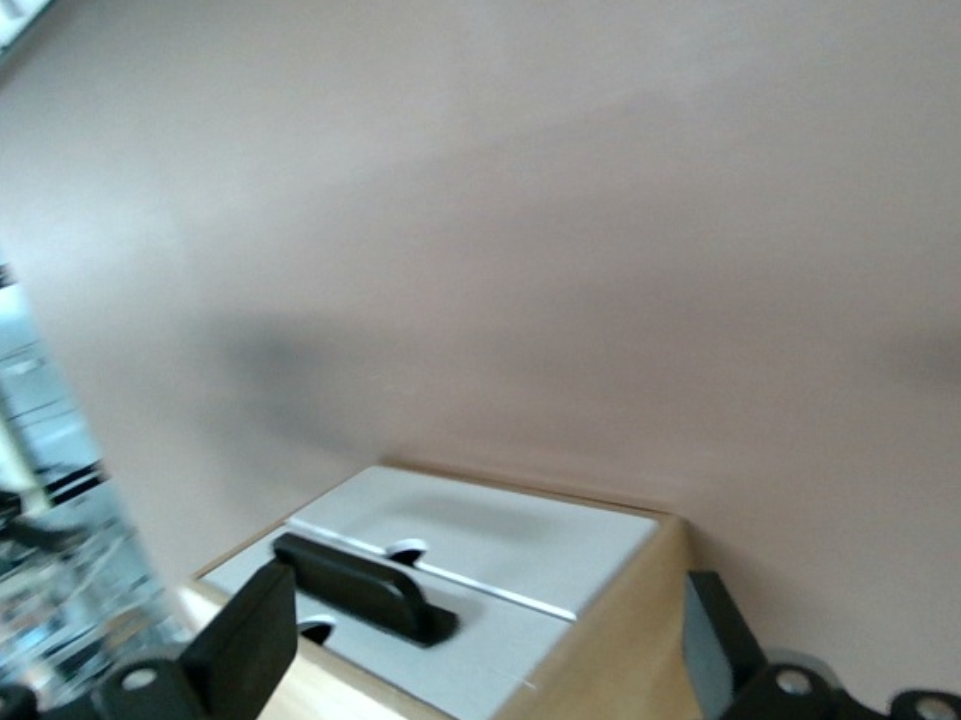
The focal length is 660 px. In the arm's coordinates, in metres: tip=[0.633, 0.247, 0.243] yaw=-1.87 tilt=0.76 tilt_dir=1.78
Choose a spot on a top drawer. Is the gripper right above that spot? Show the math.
Top drawer: at (537, 553)
Where the gripper would land: (823, 290)
Gap right in the picture ≈ -0.128 m
Gap up in the picture ≈ -0.199 m
Picture right, in the arm's axes = (cos(yaw), sin(yaw)) = (cos(-1.87), sin(-1.87)) = (-0.295, -0.956)
Picture up, in the arm's axes = (-sin(yaw), cos(yaw)) = (0.956, -0.295)
Move = gap right × picture right + gap up × picture up = -0.128 × (-0.295, -0.956) + (-0.199) × (0.956, -0.295) = (-0.152, 0.181) m
Goal = tip + move = (0.633, 0.247) + (-0.152, 0.181) = (0.481, 0.428) m
Length of the move = √((-0.152)² + 0.181²) = 0.236 m
Lined up (within 0.02 m)? 0.236 ≥ 0.02, so no
